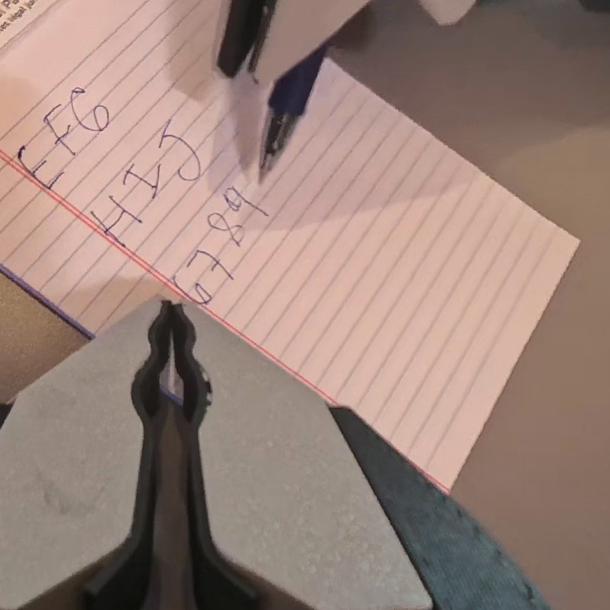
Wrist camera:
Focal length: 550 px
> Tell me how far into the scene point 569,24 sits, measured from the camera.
about 10.1 inches
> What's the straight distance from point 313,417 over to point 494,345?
about 4.3 inches
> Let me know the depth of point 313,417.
about 3.8 inches
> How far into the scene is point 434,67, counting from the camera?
about 8.8 inches
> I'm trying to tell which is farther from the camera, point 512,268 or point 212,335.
point 512,268
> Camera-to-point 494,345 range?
about 7.5 inches
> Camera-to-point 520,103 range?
about 9.1 inches
